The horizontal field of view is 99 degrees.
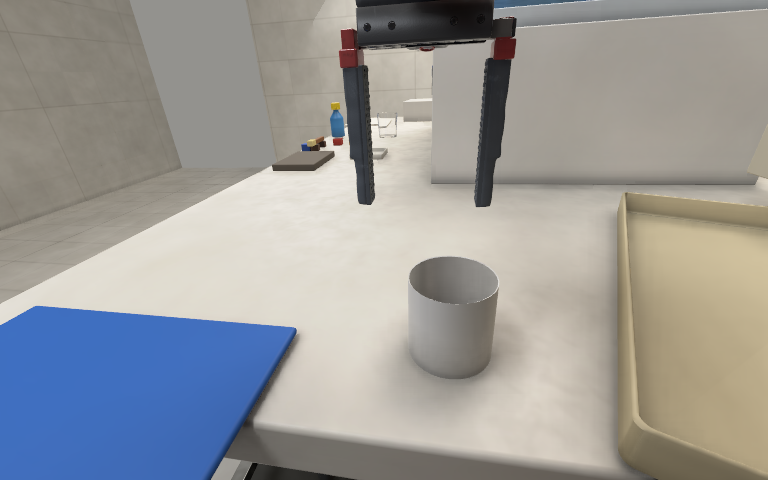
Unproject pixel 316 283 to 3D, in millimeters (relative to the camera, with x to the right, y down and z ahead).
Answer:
(-79, 51, 384)

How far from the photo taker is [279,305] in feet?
1.144

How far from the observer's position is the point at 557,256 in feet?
1.357

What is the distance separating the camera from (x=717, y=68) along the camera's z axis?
1.802 feet

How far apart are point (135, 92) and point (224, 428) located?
5042 millimetres

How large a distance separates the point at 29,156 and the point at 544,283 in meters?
4.294

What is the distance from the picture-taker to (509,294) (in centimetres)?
34.7

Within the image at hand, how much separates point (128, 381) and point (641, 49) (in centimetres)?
82.0

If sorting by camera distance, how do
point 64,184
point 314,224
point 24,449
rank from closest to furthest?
point 24,449, point 314,224, point 64,184

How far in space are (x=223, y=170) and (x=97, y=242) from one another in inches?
84.96

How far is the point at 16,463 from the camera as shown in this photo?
201 millimetres

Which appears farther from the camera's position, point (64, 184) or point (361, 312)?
point (64, 184)

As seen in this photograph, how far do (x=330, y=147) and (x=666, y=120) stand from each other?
920 millimetres

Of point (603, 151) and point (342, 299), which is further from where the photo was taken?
point (603, 151)

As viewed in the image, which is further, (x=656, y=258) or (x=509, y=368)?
(x=656, y=258)

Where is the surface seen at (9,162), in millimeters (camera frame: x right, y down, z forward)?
(-3190, -660, 2809)

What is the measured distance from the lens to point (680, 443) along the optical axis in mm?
169

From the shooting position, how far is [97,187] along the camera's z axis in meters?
3.529

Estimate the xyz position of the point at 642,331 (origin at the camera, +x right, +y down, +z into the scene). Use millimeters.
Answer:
(224, 79, 286)

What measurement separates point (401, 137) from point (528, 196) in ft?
2.580

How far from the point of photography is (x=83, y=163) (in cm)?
338.5

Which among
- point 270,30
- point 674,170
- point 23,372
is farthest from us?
point 270,30

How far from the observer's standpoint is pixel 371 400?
24.0 cm
